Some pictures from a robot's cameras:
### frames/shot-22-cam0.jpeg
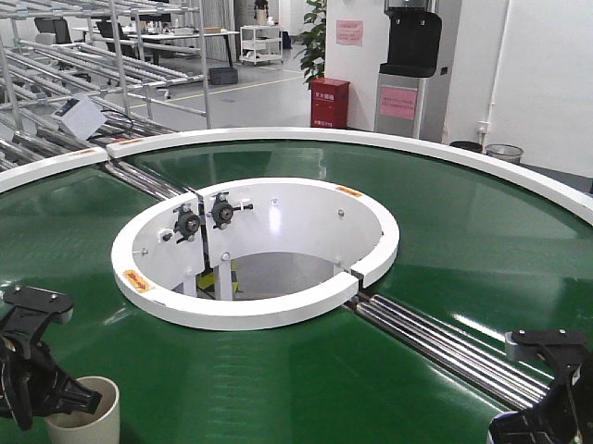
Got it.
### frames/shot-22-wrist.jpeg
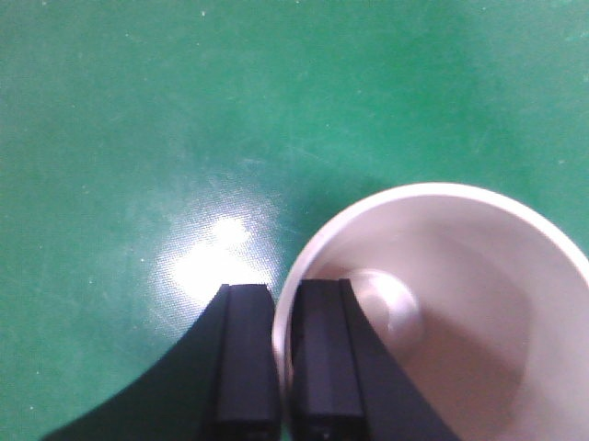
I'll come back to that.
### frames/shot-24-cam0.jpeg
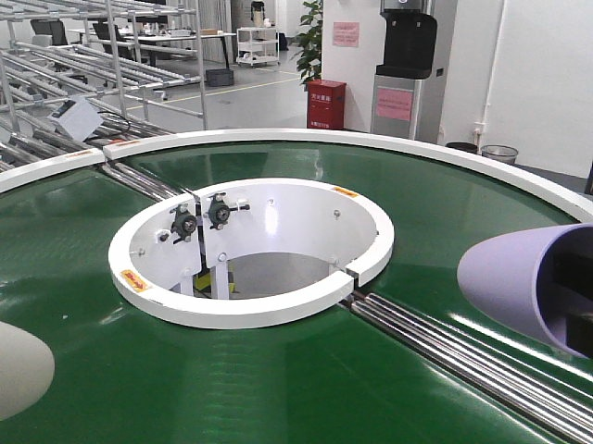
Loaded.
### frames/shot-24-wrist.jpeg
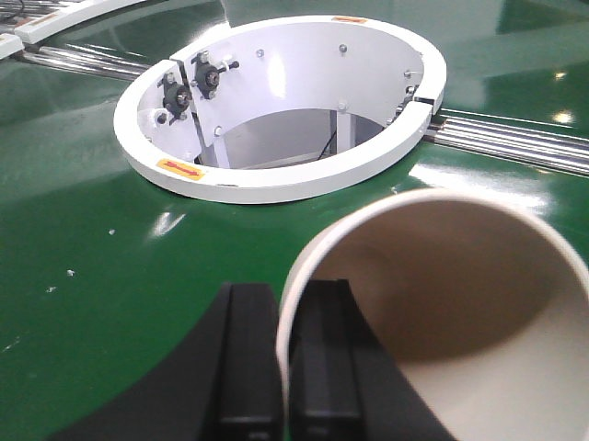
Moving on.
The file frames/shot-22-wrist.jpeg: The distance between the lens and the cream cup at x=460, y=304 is 156 mm.
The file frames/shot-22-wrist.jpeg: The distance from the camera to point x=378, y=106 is 220 mm.
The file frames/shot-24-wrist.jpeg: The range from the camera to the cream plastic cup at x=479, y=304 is 150 mm.
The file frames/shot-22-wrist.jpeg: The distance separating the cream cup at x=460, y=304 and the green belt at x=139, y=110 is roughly 170 mm.
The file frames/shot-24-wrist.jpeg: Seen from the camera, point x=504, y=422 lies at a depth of 126 mm.
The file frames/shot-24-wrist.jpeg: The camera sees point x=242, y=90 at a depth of 1107 mm.
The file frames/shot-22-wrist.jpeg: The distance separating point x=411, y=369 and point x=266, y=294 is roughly 96 mm.
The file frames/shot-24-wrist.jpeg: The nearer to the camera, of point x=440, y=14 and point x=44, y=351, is point x=44, y=351.
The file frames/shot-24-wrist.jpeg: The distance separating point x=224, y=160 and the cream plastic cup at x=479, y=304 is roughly 1062 mm.
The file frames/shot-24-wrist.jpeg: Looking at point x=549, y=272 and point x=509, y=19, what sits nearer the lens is point x=549, y=272.
